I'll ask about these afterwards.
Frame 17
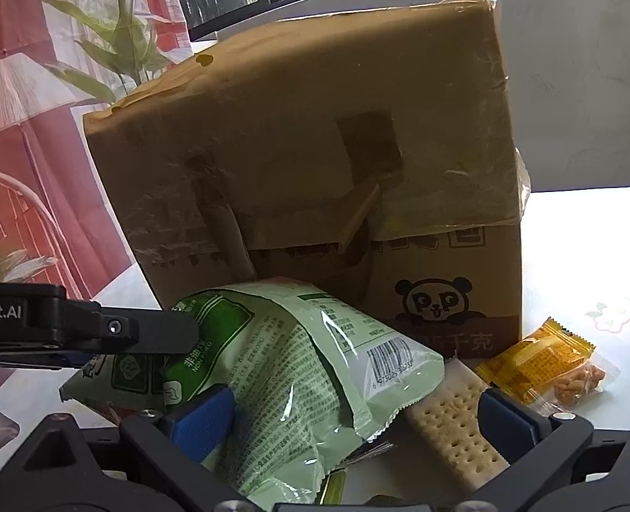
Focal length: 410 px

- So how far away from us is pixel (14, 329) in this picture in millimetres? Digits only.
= 100
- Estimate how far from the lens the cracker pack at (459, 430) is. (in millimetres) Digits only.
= 185
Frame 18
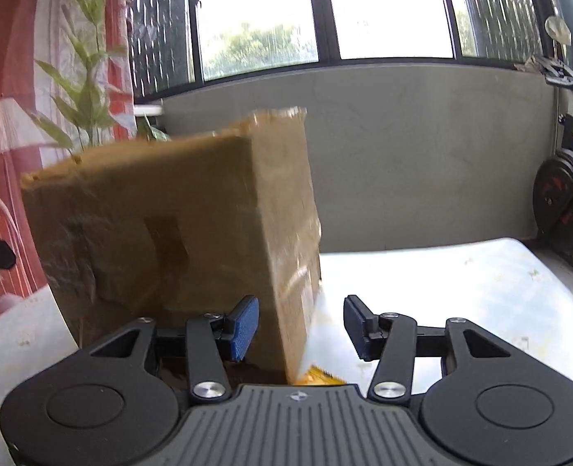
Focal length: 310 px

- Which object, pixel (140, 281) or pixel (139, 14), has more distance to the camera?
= pixel (139, 14)
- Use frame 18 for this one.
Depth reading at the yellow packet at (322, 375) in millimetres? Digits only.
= 243
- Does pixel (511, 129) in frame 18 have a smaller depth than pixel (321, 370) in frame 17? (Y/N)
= N
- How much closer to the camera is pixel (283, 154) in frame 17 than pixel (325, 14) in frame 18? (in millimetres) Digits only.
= 1110
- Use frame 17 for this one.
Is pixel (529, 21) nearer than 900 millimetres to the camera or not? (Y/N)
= N
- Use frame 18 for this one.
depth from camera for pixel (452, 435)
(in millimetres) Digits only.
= 39
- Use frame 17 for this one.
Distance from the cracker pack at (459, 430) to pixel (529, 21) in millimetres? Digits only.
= 1494
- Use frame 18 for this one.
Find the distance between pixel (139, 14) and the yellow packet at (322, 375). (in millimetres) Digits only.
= 2205
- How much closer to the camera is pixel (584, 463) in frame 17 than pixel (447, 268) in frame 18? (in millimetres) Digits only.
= 327
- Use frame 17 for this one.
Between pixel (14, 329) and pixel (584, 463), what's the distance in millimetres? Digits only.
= 158
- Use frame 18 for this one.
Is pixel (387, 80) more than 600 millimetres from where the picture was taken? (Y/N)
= Y
